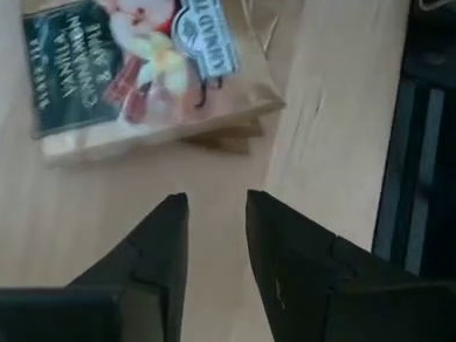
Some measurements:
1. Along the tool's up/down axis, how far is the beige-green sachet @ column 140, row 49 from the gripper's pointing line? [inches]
1.6 inches up relative to the gripper axis.
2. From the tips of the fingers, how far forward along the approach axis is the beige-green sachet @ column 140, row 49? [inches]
1.0 inches in the pointing direction.
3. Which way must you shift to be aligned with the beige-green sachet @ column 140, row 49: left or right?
From what I can see, left.
